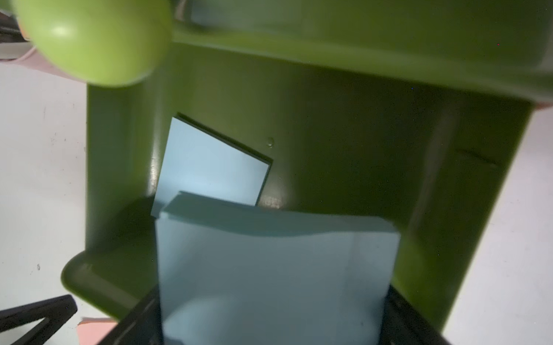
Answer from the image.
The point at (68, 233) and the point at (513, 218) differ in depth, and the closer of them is the point at (513, 218).
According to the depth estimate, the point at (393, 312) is 3.3 inches from the camera.
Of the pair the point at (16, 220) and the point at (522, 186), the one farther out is the point at (16, 220).
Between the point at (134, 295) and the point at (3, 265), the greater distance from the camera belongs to the point at (3, 265).
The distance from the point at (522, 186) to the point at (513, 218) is 0.9 inches.
